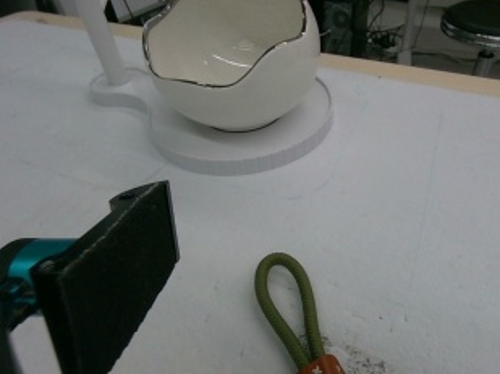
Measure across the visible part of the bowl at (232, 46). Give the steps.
True size ≈ 12.7 cm
Edges: (146, 58), (316, 58)
Apparent size = 316 - 146 = 170 px
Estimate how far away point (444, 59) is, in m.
1.80
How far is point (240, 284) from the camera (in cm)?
20.7
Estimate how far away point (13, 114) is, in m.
0.35
